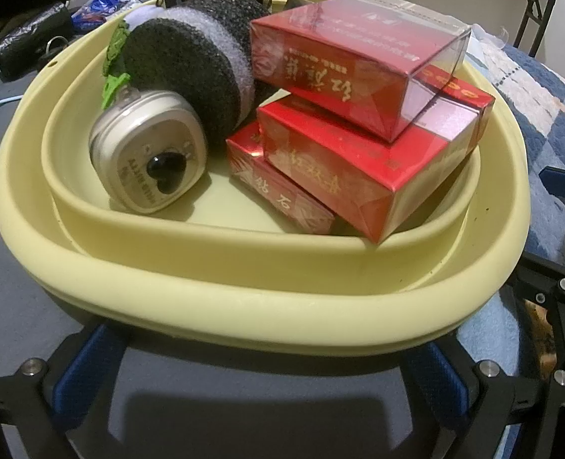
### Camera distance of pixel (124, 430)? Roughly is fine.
Somewhere near 9 cm.

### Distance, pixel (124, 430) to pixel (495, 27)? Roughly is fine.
About 219 cm.

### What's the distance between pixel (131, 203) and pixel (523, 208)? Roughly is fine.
They're about 14 cm apart.

